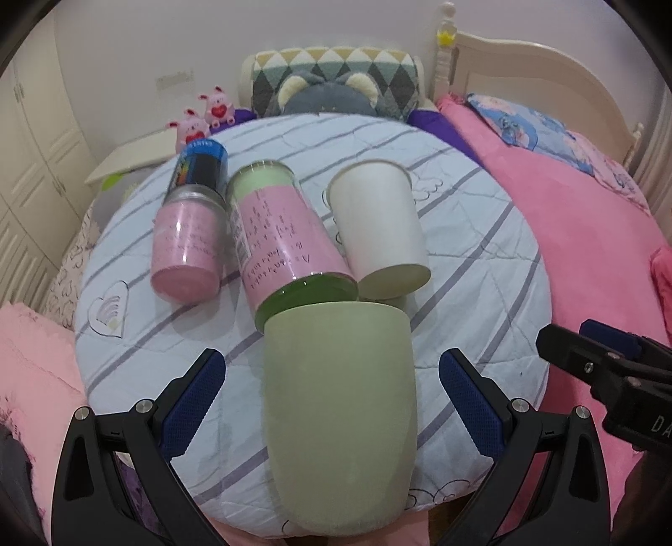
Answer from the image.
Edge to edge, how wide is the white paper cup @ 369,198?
~5.6 centimetres
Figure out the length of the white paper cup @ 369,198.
~10.1 centimetres
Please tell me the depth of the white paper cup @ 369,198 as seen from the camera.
~16.8 centimetres
